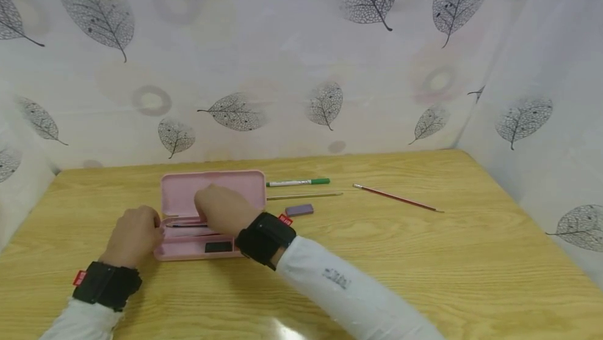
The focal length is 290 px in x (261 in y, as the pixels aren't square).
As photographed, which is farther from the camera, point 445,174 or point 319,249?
point 445,174

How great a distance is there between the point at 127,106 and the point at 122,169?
183 millimetres

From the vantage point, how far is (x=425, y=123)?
694 millimetres

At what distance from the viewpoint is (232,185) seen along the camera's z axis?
0.549 metres

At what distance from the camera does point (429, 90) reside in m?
0.634

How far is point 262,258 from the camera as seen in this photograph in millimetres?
375

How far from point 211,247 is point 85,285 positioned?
19.5cm

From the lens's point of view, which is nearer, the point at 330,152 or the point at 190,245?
the point at 190,245

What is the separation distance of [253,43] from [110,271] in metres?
0.441

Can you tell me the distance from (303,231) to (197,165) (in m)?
0.306

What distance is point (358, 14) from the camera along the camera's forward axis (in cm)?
48.5

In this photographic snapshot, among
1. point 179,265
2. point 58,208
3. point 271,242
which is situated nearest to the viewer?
point 271,242

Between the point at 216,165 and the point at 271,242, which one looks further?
the point at 216,165

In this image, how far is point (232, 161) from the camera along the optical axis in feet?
2.240

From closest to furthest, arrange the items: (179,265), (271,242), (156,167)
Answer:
(271,242), (179,265), (156,167)

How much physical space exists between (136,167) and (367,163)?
550 mm

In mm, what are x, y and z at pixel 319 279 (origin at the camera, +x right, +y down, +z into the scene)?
(21, 147, 359)

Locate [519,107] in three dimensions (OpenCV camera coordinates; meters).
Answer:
(0.432, -0.139, 0.624)

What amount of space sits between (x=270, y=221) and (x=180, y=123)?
0.352m

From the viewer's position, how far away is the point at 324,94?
582mm

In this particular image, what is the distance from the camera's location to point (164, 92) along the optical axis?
53.2cm

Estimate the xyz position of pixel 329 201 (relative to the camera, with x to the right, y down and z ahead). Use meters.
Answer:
(0.056, 0.072, 0.607)

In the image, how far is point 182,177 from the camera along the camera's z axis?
53.6 centimetres
